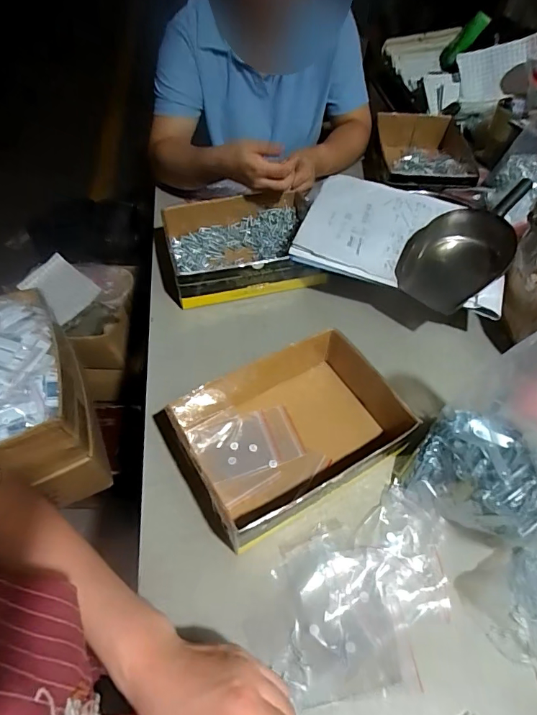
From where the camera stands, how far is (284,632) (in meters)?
0.439

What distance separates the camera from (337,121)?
94.4cm

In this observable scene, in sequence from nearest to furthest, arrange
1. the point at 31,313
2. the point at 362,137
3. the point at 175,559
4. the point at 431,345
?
the point at 175,559
the point at 431,345
the point at 31,313
the point at 362,137

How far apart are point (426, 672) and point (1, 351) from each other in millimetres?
669

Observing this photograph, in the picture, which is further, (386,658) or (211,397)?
(211,397)

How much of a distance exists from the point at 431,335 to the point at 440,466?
0.254 meters

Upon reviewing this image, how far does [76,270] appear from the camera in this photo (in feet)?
3.469

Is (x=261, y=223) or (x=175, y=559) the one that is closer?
(x=175, y=559)

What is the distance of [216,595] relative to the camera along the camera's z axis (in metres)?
0.461

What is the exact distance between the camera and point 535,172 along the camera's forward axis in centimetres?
74.1

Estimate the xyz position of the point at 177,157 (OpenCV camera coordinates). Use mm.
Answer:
(-167, -367, 810)

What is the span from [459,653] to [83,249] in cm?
123.0

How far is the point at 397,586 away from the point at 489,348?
0.377 metres

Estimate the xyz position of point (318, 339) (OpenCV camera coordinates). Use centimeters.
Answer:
(6.6, -2.4, 58.0)

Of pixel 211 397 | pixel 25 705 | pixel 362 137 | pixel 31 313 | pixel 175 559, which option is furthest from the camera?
pixel 362 137

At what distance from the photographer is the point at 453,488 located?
1.589ft

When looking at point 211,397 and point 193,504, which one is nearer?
point 193,504

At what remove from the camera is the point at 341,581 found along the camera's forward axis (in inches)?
18.13

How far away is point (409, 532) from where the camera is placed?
0.492 metres

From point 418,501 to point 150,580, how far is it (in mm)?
310

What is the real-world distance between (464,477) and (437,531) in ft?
0.227

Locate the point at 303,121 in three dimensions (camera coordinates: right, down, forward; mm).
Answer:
(77, -521, 977)

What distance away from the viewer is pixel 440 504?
494 mm
